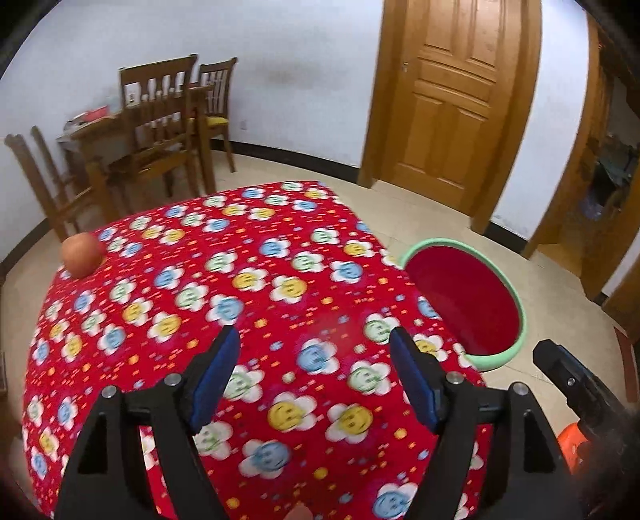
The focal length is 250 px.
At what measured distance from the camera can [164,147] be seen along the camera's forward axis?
95.0 centimetres

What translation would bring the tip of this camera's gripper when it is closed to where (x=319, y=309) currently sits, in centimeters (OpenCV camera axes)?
(0.2, 1.1, 12.4)

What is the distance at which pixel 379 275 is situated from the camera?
0.294 m

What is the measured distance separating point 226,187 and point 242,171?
0.896 ft

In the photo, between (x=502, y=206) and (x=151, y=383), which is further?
(x=502, y=206)

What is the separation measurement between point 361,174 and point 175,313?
1662 mm

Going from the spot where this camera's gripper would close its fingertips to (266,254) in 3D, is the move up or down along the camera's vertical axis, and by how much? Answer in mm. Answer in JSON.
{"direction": "up", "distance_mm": 48}

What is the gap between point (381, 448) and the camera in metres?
0.154

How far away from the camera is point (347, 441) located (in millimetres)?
159

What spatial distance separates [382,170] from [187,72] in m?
1.505

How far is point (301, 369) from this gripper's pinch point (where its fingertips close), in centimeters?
9.6

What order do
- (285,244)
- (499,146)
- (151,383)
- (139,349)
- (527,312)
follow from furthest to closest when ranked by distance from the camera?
(499,146), (527,312), (285,244), (139,349), (151,383)

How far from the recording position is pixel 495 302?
0.370m

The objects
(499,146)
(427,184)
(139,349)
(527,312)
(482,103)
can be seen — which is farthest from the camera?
(427,184)

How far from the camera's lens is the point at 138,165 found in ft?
2.870

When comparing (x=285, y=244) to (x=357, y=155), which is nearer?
(x=285, y=244)

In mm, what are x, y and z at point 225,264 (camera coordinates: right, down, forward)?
(-115, 0, 292)

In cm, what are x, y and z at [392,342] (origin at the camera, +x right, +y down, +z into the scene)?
(3.6, 3.8, 11.1)

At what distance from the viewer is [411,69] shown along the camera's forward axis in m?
1.173

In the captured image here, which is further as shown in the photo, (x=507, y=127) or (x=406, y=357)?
(x=507, y=127)

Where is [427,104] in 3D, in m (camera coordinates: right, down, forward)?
(0.747, -1.083, 1.284)

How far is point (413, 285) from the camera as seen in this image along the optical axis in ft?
0.947

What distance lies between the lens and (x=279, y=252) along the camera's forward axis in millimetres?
314

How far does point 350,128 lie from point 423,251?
56.13 inches

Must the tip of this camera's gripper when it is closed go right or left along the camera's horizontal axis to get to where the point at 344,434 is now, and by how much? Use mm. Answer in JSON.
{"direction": "right", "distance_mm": 22}

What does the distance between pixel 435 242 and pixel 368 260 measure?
0.169 metres

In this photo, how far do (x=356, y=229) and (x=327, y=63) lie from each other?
155.7 centimetres
